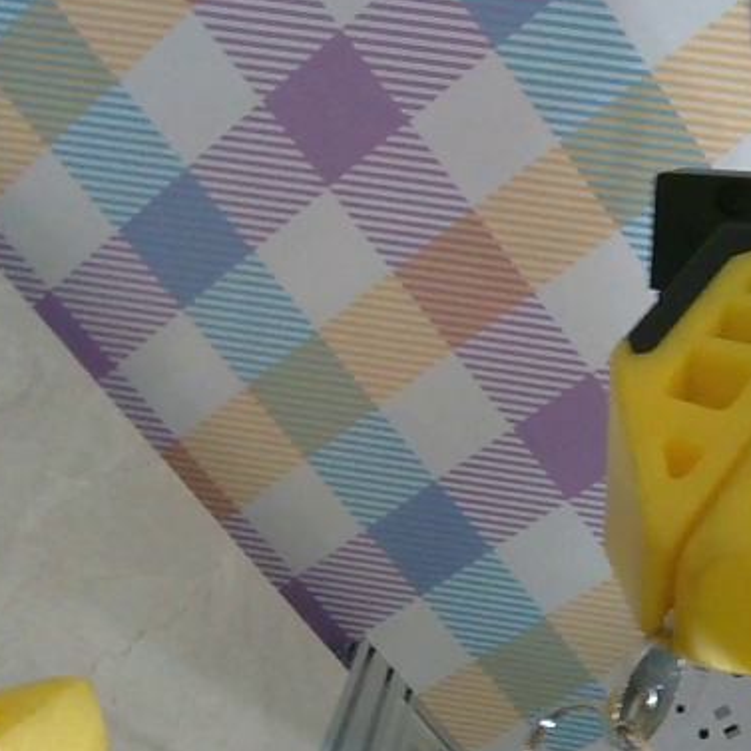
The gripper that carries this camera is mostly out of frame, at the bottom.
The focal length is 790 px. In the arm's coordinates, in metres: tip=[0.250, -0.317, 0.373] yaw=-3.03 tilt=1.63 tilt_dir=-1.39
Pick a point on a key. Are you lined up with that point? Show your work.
Key: at (646, 696)
Where the gripper would land if it went straight down: (477, 718)
Error right in the image ~ 0.007 m
Error up in the image ~ -0.004 m
Image right, in the arm's axes = (cos(yaw), sin(yaw)) = (cos(-3.03), sin(-3.03)) = (-0.994, -0.111)
Image up, in the arm's axes = (-sin(yaw), cos(yaw)) = (0.111, -0.994)
Move = error right * image right + error up * image up = 0.007 * (-0.994, -0.111) + (-0.004) * (0.111, -0.994) = (-0.007, 0.003) m
New position = tip + move = (0.250, -0.317) + (-0.007, 0.003) = (0.243, -0.314) m
Distance to move = sqrt((-0.007)**2 + 0.003**2) = 0.008 m
Lined up (within 0.02 m)? 0.008 < 0.02, so yes
